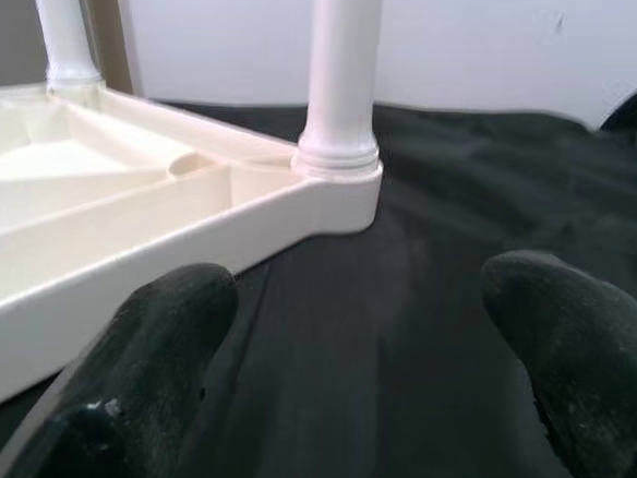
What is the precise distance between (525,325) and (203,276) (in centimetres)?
6.2

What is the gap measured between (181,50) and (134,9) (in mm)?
72

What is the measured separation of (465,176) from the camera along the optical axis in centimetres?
31.7

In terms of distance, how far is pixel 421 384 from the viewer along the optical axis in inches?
5.92

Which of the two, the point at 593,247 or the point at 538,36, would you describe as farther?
the point at 538,36

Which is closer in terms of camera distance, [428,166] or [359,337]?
[359,337]

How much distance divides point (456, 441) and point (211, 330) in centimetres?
8.8

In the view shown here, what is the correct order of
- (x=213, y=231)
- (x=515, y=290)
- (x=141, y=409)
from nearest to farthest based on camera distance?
1. (x=141, y=409)
2. (x=515, y=290)
3. (x=213, y=231)

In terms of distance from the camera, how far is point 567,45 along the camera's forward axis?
1.370ft

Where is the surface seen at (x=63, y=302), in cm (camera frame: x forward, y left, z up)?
(14.2, 8.1, -2.0)

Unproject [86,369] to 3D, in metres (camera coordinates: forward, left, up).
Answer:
(0.062, 0.032, -0.018)

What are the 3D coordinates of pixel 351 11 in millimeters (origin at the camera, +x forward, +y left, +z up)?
(199, -15, 104)

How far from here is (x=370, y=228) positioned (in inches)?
9.89

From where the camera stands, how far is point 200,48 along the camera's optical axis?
1.591 ft

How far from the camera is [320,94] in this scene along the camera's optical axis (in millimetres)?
219

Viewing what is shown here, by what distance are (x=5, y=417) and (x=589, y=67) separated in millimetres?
504

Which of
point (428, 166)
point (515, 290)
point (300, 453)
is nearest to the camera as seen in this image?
point (515, 290)

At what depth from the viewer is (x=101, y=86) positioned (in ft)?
1.28

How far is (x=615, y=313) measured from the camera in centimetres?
6.6

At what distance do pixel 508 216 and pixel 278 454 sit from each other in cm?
20.4

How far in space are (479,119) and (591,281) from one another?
402 mm

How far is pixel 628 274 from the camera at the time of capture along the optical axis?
215 millimetres

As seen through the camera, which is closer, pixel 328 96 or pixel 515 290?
pixel 515 290
